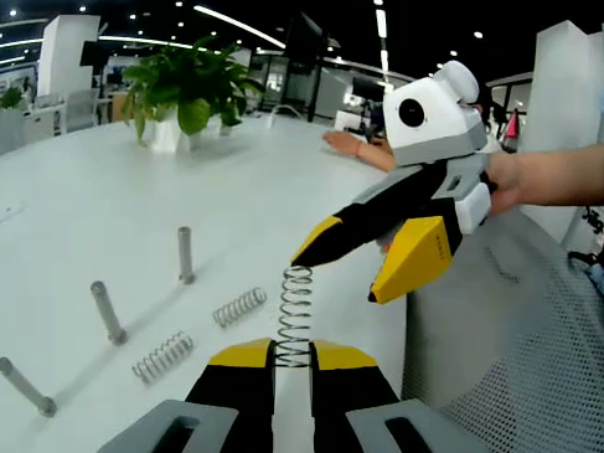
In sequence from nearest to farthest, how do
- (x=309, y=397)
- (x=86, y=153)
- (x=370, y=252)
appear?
1. (x=309, y=397)
2. (x=370, y=252)
3. (x=86, y=153)

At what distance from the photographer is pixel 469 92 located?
0.154 m

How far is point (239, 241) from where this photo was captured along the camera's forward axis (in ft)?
1.059

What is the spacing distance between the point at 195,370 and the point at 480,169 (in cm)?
24.6

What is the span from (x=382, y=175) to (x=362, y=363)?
0.753 meters

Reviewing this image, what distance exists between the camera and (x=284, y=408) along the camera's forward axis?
0.497 feet

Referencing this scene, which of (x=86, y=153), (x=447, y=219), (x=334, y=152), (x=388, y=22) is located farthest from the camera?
(x=388, y=22)

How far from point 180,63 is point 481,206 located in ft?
1.976

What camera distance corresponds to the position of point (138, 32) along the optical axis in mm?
3663

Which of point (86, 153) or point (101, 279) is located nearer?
point (101, 279)

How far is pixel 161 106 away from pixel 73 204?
313 mm

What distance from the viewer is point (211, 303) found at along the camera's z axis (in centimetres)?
22.5

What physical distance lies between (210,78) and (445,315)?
602 millimetres

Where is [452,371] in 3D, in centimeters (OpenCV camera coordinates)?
(13.5, 12.7, 17.9)

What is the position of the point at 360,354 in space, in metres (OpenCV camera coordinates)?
(0.024, 0.050, 0.094)

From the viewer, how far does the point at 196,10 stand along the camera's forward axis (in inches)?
151.84

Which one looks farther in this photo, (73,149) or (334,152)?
(334,152)

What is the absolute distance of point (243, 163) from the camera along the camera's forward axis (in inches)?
23.83

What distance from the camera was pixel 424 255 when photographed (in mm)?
121

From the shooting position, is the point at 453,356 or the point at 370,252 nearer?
the point at 453,356

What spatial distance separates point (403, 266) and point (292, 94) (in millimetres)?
5976

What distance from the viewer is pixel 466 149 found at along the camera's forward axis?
0.159 metres

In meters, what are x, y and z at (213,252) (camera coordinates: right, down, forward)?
(-0.101, 0.030, 0.291)
